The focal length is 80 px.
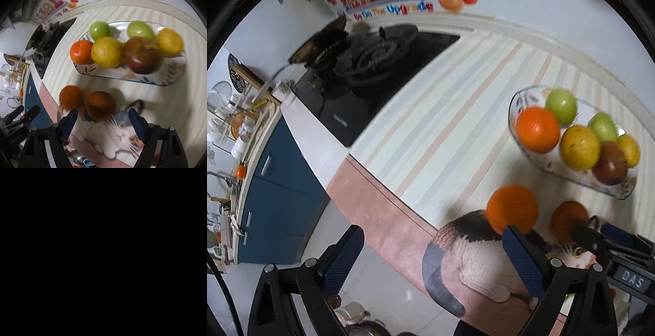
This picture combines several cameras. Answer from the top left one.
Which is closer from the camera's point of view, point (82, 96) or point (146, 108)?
point (146, 108)

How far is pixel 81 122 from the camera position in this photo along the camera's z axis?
7.59 inches

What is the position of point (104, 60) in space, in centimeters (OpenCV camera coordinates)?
(0.3, -4.5, 12.6)

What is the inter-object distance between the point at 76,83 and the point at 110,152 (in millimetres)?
203

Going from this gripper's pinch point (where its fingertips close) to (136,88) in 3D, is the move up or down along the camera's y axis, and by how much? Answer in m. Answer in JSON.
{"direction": "up", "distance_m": 0.036}

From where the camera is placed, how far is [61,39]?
0.315 metres

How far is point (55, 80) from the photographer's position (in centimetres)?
27.3

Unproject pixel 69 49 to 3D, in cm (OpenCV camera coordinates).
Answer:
(-12.9, -15.1, 26.4)

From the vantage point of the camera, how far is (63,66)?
0.851ft

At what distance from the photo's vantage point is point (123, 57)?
0.125 metres

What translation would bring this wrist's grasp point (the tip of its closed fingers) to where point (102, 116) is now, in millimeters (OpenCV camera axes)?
(-2, 12, 0)

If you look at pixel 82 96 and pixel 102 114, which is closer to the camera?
pixel 102 114

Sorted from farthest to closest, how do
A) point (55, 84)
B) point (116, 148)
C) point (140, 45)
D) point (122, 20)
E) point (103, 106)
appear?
1. point (55, 84)
2. point (122, 20)
3. point (116, 148)
4. point (103, 106)
5. point (140, 45)

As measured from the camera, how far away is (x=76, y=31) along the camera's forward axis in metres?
0.270

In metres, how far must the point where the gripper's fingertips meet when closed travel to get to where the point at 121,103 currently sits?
0.046

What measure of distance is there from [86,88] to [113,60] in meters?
0.108

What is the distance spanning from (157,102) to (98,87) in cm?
13.2

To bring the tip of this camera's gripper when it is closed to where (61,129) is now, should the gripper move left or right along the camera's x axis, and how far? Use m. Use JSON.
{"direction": "left", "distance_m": 0.043}

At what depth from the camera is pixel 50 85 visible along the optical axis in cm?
28.4

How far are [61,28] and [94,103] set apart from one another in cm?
54.3

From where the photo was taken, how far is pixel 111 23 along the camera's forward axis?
0.537 feet

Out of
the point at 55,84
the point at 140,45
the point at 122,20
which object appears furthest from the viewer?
the point at 55,84

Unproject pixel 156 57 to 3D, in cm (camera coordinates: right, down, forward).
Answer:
(7.2, -4.1, 8.6)

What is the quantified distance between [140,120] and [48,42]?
526mm

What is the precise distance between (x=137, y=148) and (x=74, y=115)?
15.0 cm

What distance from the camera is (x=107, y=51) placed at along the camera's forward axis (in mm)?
117
